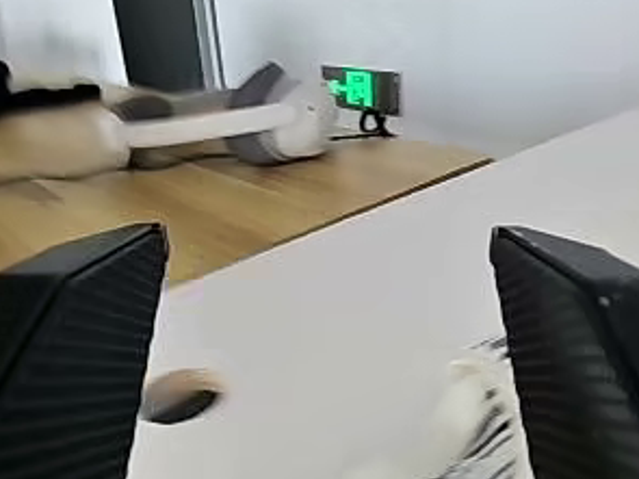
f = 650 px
camera-to-spot at (146, 128) distance: 31.4 in
lens-to-spot at (232, 243) distance: 23.3 in
depth difference (the spot at (44, 180) farther than the spot at (460, 434)): 20.5 in
